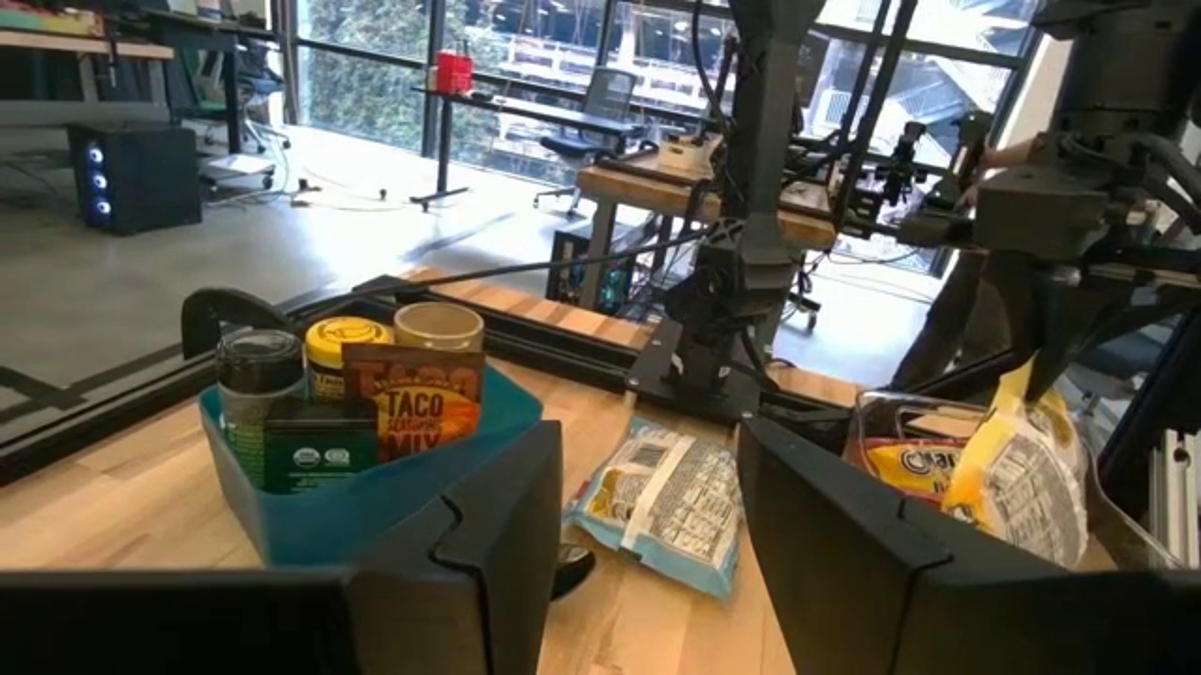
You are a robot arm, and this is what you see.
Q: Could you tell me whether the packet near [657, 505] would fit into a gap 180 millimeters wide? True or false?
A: True.
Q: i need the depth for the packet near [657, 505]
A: 38.9 centimeters.
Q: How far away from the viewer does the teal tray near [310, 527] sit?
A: 31.8 centimeters.
